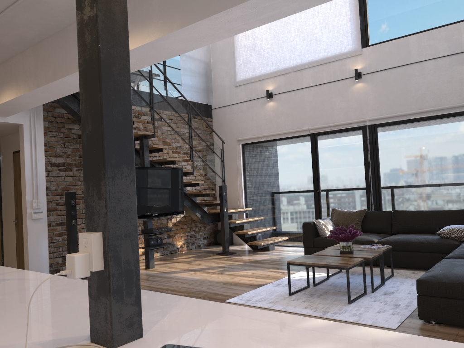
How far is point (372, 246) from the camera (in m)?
4.654
